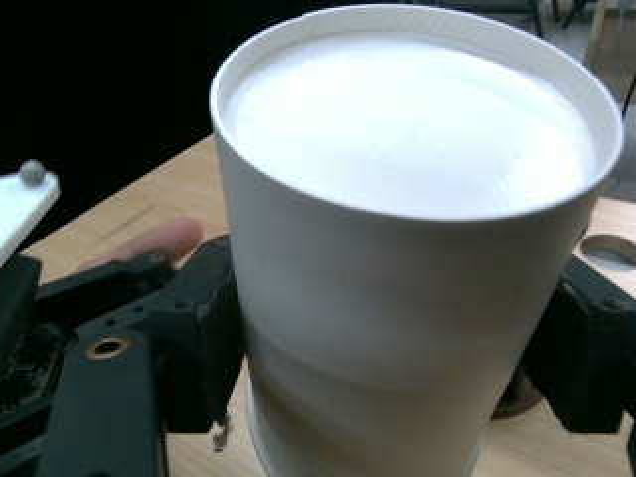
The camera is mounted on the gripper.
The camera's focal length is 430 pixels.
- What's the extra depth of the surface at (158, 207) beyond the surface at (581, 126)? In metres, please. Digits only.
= 0.469
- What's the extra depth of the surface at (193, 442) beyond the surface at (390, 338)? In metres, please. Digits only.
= 0.232
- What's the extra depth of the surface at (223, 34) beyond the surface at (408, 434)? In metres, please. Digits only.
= 1.316
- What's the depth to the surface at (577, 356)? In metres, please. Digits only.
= 0.070
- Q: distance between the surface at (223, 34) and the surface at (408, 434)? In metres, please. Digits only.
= 1.514
